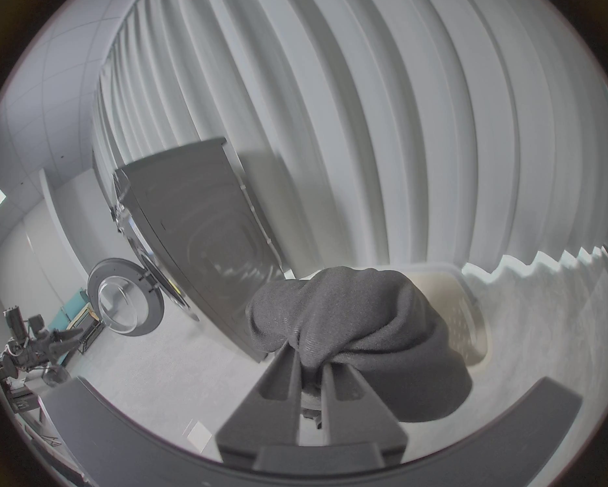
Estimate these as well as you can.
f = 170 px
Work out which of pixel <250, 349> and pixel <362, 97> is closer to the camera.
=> pixel <362, 97>
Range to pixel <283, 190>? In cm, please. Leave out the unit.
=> 79.6
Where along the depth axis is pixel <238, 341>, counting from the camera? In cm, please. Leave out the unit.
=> 55.4
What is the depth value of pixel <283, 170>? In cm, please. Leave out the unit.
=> 70.2
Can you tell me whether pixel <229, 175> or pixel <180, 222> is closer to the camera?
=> pixel <180, 222>
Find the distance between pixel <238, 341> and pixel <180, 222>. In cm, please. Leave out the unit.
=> 45.7
